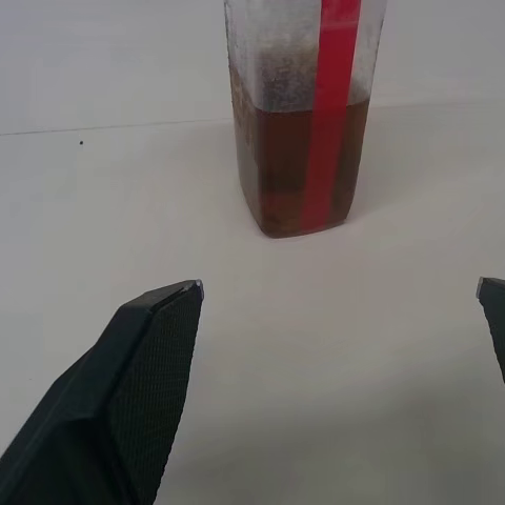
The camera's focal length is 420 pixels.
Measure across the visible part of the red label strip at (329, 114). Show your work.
Real span ≈ 1.1 cm
Edge pixels: (312, 113), (344, 116)
Span in the image = √((344 - 312)² + (116 - 113)²) = 32 px
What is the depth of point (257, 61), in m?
0.127
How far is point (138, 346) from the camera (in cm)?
6.7
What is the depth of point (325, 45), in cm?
12.6
